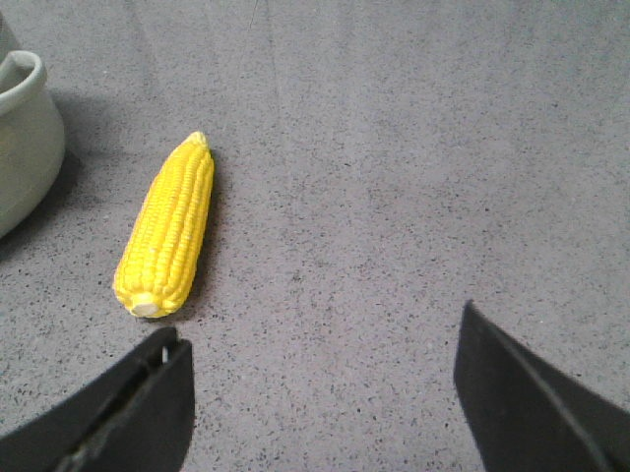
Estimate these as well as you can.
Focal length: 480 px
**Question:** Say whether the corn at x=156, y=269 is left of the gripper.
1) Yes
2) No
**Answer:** 1) Yes

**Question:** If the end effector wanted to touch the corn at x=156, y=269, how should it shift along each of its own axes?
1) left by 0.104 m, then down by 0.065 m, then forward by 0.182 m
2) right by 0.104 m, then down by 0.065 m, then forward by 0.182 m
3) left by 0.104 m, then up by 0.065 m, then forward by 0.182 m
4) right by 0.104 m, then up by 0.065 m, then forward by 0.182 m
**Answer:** 1) left by 0.104 m, then down by 0.065 m, then forward by 0.182 m

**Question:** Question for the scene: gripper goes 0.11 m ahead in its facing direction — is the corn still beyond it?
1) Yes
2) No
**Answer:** 1) Yes

